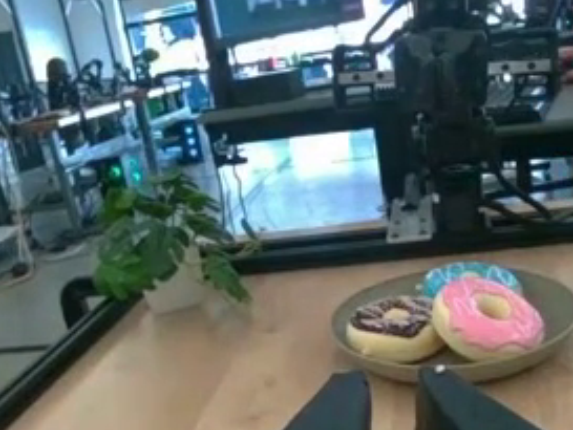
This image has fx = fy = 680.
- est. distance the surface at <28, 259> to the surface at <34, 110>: 0.88m.
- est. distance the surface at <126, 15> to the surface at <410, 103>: 4.49m.
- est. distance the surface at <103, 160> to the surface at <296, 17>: 2.67m.
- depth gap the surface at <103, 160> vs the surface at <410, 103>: 3.31m.
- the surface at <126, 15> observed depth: 4.72m.
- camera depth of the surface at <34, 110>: 3.89m.
